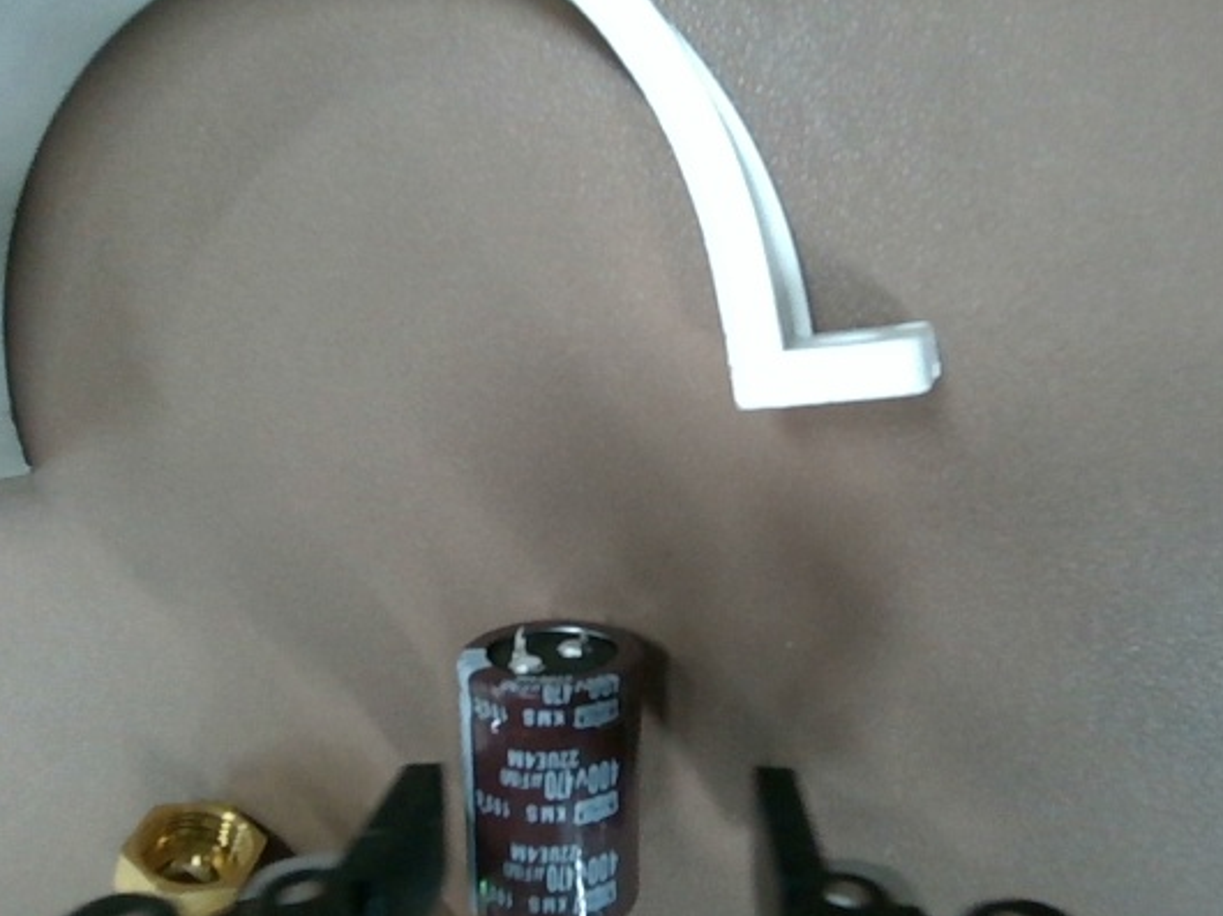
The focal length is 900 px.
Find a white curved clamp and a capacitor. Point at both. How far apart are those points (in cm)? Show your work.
White curved clamp: at (14, 14), depth: about 14.0 cm
Capacitor: at (548, 688), depth: about 13.8 cm
Difference in the image plane: about 13.5 cm
Depth difference = 14.0 - 13.8 = 0.2 cm
Straight-line distance = sqrt(difference in the image plane^2 + depth difference^2) = sqrt(13.5^2 + 0.2^2) = 13.5 cm
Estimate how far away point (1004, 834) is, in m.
0.153
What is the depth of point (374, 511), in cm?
16.5
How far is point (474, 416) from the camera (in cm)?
15.7
